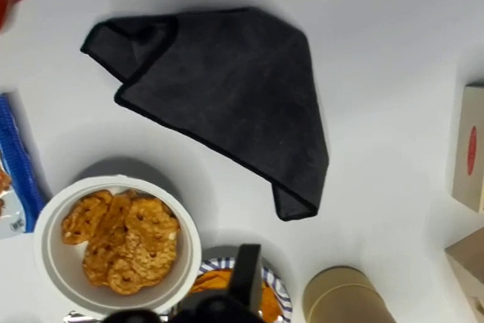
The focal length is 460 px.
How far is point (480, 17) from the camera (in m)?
0.491
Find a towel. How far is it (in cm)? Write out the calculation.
Pixel: (229, 94)
Edge pixels: (137, 16), (327, 151)
Span in pixels = sqrt((327 - 137)**2 + (151 - 16)**2) = 233 px
Real span ~ 22.6 cm
Depth = focal length * real span / span in pixels = 460 * 22.6 / 233 = 44.6 cm
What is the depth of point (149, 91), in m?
0.406
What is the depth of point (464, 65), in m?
0.505
